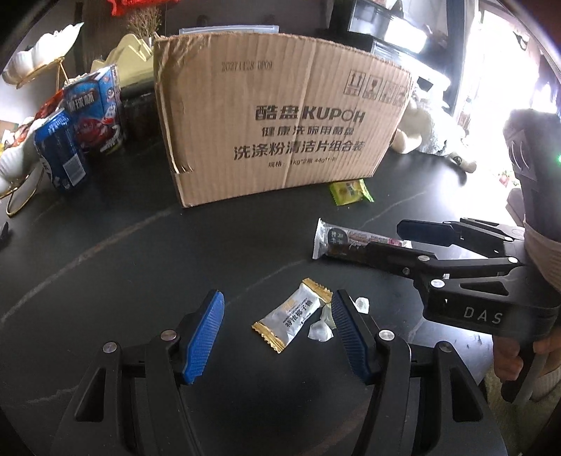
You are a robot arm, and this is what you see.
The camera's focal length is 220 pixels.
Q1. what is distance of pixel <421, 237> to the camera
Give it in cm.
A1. 15.8 cm.

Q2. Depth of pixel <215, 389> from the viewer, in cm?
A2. 11.0 cm.

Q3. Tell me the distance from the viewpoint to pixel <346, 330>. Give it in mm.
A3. 92 mm.

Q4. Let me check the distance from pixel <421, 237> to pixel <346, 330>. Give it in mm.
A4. 123 mm.

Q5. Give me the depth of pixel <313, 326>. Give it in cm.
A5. 13.9 cm.

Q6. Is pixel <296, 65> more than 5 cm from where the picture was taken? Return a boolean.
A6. True

